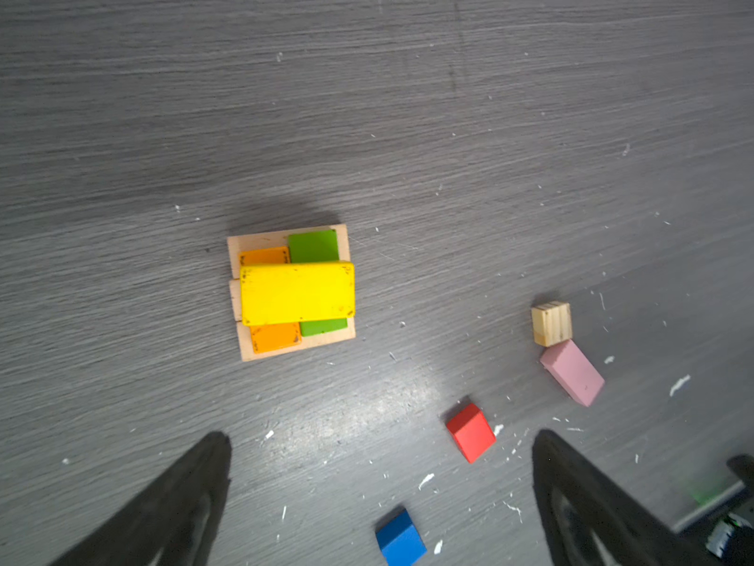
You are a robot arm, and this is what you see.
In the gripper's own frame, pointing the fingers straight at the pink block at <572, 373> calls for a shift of 6.9 inches to the right and 4.4 inches down.
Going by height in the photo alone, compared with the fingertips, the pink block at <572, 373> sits higher.
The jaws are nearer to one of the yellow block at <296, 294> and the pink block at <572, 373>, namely the yellow block.
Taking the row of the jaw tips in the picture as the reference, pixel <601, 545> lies below it.
